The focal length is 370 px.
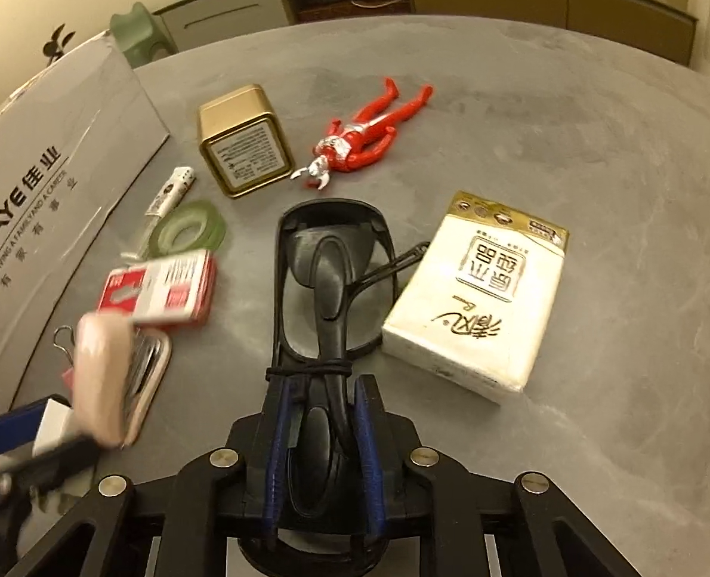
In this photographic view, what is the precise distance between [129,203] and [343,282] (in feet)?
0.684

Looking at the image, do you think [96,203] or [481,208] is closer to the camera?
[481,208]

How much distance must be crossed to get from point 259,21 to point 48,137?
144.6cm

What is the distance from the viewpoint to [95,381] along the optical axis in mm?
120

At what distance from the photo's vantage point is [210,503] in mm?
60

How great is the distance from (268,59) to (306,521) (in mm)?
416

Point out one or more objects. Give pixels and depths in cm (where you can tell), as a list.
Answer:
- black glasses (332,279)
- grey table (591,148): 19.4 cm
- tissue pack (478,297): 12.5 cm

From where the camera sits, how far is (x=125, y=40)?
4.539ft

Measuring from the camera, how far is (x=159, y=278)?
170 millimetres

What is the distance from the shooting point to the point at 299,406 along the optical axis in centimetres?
11.4

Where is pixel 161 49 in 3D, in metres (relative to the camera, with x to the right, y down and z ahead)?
(-1.023, -1.338, 1.508)

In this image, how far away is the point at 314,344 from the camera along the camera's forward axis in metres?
0.135

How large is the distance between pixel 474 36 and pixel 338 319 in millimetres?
351

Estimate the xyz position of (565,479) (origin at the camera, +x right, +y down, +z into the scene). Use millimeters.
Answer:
(80, 70, 107)

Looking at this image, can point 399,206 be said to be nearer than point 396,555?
No

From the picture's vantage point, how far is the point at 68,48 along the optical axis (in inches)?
57.73

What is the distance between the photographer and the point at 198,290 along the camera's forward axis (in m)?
0.162

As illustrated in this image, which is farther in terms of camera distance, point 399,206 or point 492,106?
point 492,106
